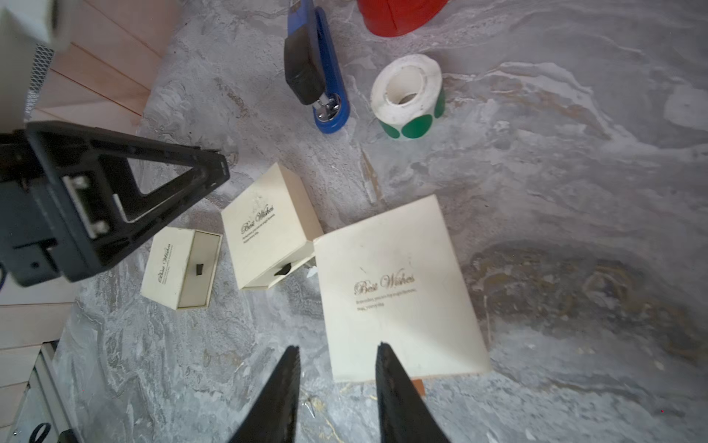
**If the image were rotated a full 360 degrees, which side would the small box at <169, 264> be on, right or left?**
left

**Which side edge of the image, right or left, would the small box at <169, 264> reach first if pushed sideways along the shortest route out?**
left

